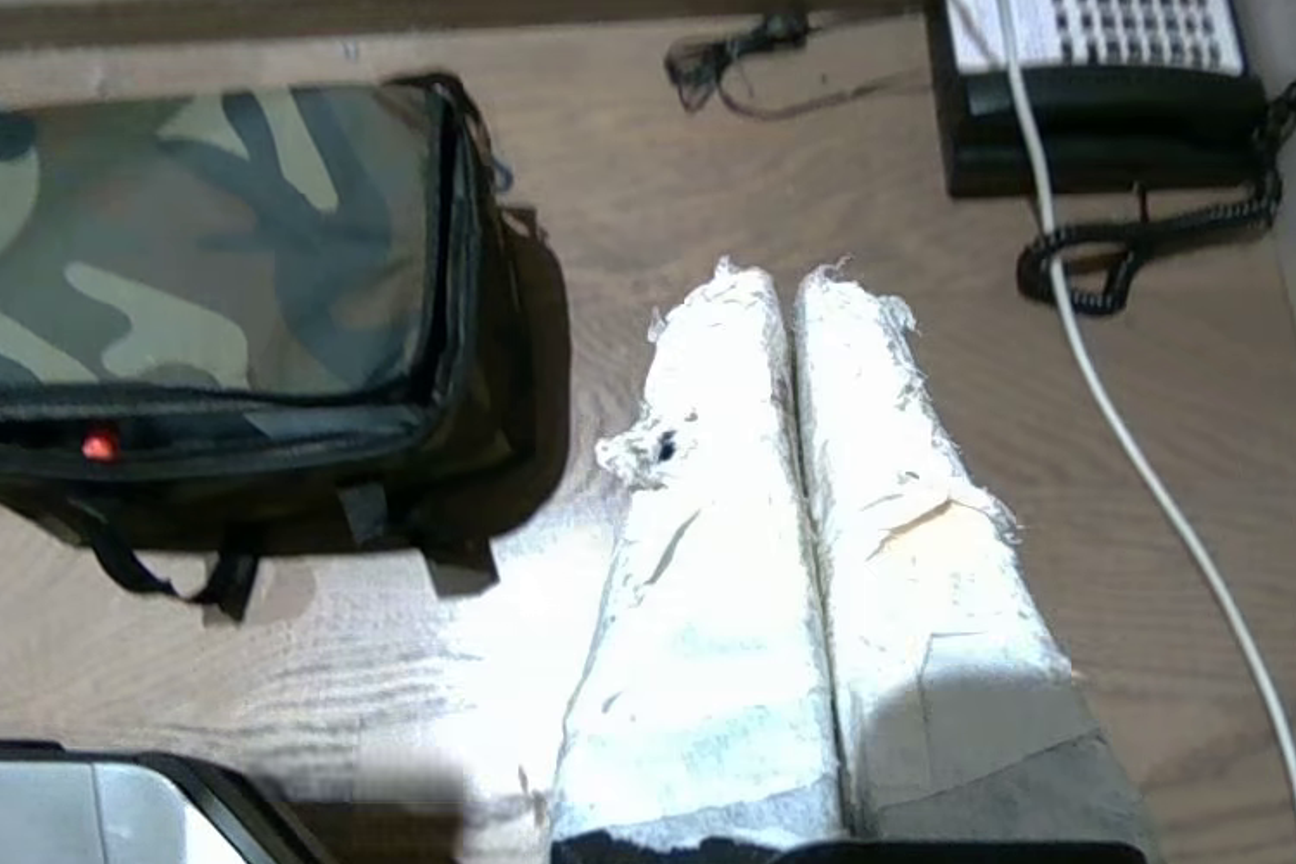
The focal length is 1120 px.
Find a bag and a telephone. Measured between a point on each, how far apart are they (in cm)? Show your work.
Bag: at (180, 327), depth ≈ 57.2 cm
Telephone: at (1156, 116), depth ≈ 71.2 cm
Offset across the image ≈ 57.7 cm
Depth offset = 71.2 - 57.2 = 14.0 cm
Straight-line distance = √(offset across the image² + depth offset²) = √(57.7² + 14.0²) = 59.4 cm
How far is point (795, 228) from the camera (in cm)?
76.6
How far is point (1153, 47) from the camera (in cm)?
75.3
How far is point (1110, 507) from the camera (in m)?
0.685
